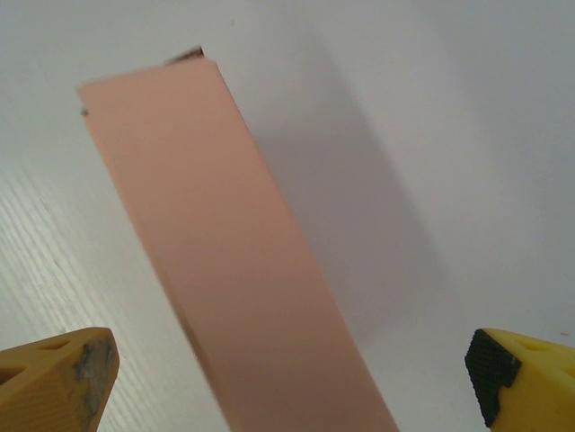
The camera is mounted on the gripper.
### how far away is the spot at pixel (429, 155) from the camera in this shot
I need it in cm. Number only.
22.0

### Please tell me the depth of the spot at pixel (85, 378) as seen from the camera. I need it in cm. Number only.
8.3

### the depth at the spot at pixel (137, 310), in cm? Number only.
19.9

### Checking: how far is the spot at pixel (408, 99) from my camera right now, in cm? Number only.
22.2

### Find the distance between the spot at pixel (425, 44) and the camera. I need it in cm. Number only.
22.5

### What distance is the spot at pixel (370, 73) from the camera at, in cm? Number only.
22.1

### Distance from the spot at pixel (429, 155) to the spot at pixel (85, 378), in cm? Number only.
20.8

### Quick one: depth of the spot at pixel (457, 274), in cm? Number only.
21.7

